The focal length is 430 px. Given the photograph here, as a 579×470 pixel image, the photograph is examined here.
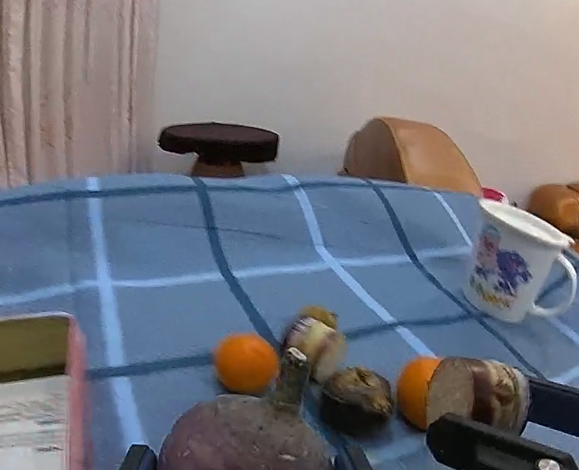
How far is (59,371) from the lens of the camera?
0.710 feet

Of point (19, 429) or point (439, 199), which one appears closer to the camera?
point (19, 429)

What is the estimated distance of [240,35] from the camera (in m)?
2.390

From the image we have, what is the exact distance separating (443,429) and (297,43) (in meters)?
2.585

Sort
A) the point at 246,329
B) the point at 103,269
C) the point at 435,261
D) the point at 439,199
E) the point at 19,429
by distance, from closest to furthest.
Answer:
the point at 19,429 → the point at 246,329 → the point at 103,269 → the point at 435,261 → the point at 439,199

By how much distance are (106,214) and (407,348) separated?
0.925 ft

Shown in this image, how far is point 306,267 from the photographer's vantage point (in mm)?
402

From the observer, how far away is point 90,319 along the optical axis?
0.916ft

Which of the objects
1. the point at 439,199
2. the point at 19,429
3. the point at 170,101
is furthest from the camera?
the point at 170,101

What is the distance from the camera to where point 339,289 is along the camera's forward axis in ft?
1.231

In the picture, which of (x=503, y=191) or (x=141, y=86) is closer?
(x=141, y=86)

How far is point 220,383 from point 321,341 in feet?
0.218

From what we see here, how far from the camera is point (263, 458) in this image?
93 mm

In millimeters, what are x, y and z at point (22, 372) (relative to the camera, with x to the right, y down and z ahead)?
(-158, 74, 209)

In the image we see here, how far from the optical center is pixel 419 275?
0.435 metres

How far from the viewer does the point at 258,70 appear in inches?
97.15

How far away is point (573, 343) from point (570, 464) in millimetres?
340

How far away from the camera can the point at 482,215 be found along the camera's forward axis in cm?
38.7

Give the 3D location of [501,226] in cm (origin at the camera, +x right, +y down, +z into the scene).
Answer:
(19.3, -1.8, 36.2)

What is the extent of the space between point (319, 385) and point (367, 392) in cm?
4.4

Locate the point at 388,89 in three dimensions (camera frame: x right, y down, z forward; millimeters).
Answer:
(603, -909, 2477)

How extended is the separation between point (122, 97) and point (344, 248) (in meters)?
2.059

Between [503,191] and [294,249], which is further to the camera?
[503,191]
